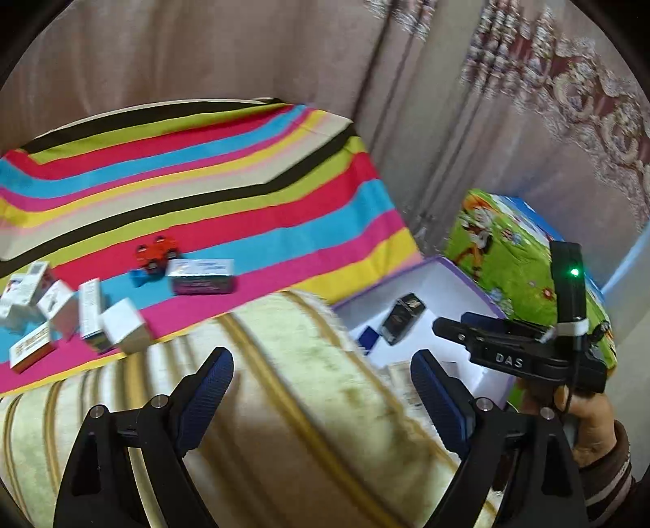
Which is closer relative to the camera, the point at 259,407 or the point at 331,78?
the point at 259,407

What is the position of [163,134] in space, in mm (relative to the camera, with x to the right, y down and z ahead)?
(-392, -367, 456)

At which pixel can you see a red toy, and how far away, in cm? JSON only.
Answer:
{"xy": [157, 252], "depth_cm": 23.6}

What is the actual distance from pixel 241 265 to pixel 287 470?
0.796 ft

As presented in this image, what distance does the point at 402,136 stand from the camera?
758 millimetres

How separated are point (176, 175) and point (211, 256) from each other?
27.3 centimetres

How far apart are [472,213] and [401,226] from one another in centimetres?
33.0

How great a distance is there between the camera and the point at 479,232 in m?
0.58

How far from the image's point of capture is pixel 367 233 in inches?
15.18

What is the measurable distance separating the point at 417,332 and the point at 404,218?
817 mm

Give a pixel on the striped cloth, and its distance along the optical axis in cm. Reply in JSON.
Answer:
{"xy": [244, 171], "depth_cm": 48.0}

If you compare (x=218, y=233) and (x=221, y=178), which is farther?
(x=221, y=178)

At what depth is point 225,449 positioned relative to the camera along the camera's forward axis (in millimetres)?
98

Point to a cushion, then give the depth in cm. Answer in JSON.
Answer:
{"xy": [284, 398], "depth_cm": 13.2}

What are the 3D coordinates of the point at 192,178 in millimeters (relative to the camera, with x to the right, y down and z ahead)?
(-256, -205, 424)

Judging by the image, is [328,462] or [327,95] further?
[327,95]

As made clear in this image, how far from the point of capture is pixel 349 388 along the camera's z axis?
0.15 metres

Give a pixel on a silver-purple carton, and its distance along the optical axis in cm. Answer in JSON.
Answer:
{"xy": [202, 276], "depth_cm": 23.3}

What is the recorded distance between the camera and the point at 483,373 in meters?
0.40

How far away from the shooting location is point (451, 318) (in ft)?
1.48

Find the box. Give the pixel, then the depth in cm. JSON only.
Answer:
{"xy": [484, 301], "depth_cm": 38.9}

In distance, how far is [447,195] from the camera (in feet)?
3.03
